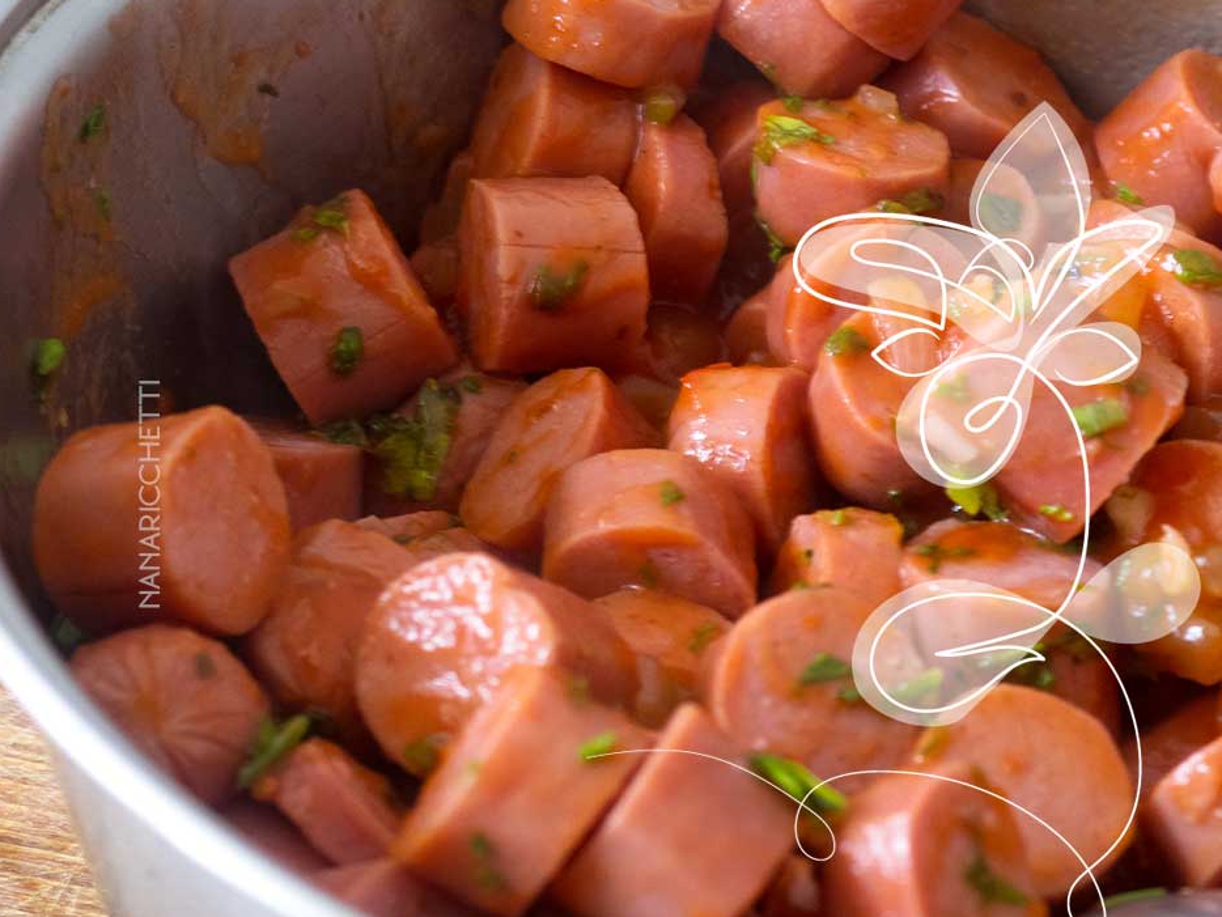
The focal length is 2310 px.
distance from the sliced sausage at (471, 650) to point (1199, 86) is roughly 5.0 inches
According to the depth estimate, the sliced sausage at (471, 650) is 8.9 inches from the camera.
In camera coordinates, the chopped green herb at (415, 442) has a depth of 11.0 inches.
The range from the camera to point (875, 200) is 10.8 inches.
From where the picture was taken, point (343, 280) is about 10.8 inches away.
